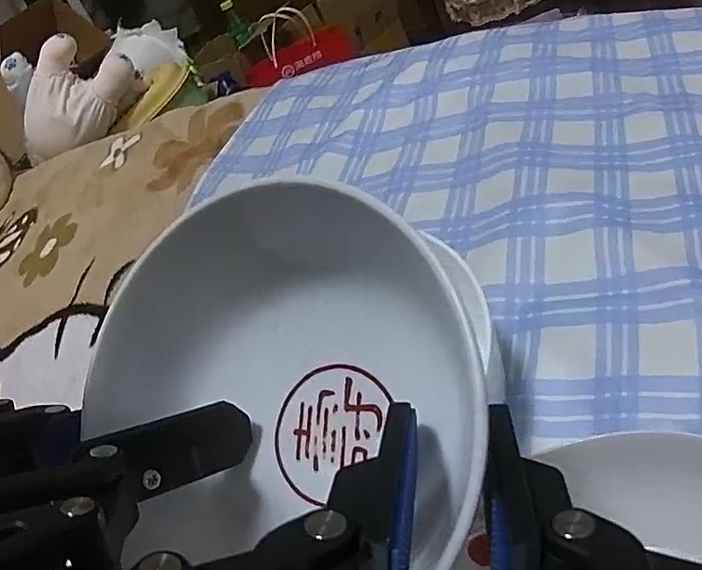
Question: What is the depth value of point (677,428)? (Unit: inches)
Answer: 7.8 inches

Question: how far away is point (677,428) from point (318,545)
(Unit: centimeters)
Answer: 19.2 centimeters

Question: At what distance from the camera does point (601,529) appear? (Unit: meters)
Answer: 0.072 meters

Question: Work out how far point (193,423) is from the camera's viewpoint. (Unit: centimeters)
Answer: 13.8 centimeters

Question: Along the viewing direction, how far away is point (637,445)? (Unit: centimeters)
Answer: 17.6 centimeters

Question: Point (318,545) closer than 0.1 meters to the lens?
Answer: Yes

